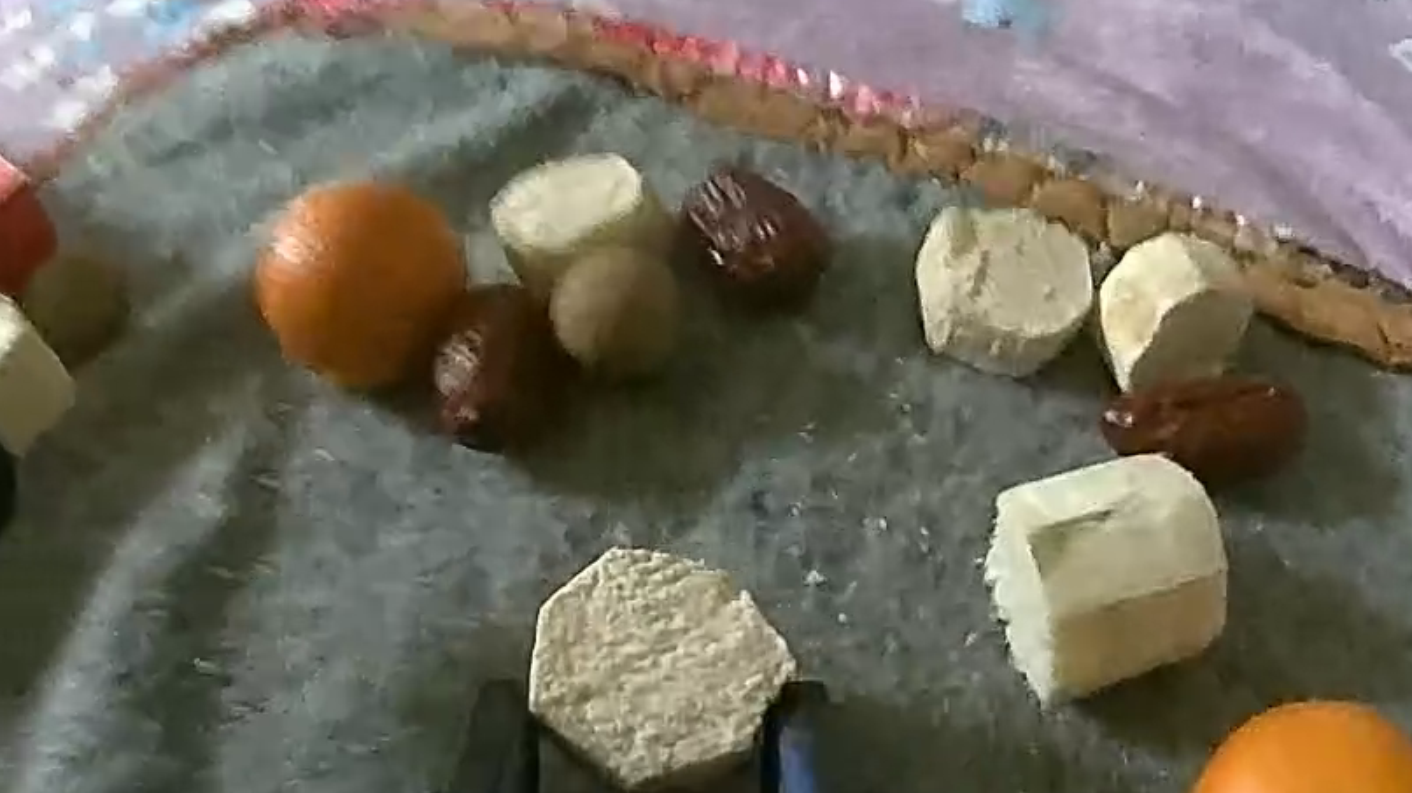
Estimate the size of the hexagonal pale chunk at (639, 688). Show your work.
True span ≈ 2.7 cm
Edge pixels: (572, 755), (740, 588)
Apparent span = √((740 − 572)² + (755 − 588)²) = 237 px
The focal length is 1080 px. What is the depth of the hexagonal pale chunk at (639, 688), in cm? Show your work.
Depth = focal length × true span ÷ apparent span = 1080 × 2.7 ÷ 237 = 12.3 cm
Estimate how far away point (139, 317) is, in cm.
19.2
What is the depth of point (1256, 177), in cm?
18.6
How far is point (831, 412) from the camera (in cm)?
16.6
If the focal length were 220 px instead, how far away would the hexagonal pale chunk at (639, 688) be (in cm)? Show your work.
Depth = focal length × true span ÷ apparent span = 220 × 2.7 ÷ 237 = 2.5 cm
